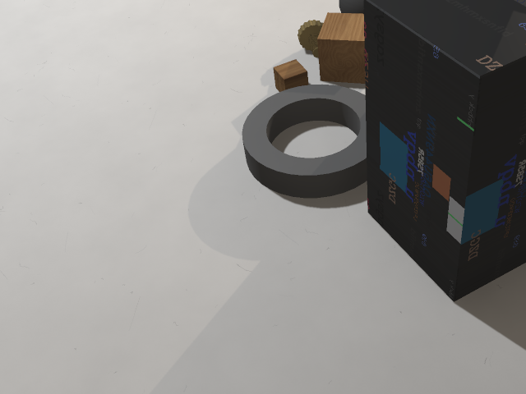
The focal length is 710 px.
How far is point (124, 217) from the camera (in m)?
0.56
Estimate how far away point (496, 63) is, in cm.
34.5
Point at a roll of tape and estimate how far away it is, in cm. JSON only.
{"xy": [306, 171], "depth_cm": 53.3}
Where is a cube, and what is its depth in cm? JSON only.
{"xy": [342, 48], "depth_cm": 62.4}
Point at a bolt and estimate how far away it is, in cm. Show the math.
Pixel: (310, 35)
Edge pixels: (307, 50), (311, 20)
Apparent span = sqrt((311 - 307)**2 + (50 - 20)**2) = 30 px
Real span ~ 2.9 cm
Distance = focal length * real span / apparent span = 710 * 2.9 / 30 = 68.6 cm
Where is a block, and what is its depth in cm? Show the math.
Pixel: (290, 75)
Edge pixels: (274, 78), (307, 70)
Apparent span = sqrt((307 - 274)**2 + (78 - 70)**2) = 34 px
Real span ~ 3.2 cm
Distance = focal length * real span / apparent span = 710 * 3.2 / 34 = 66.8 cm
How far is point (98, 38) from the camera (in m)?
0.76
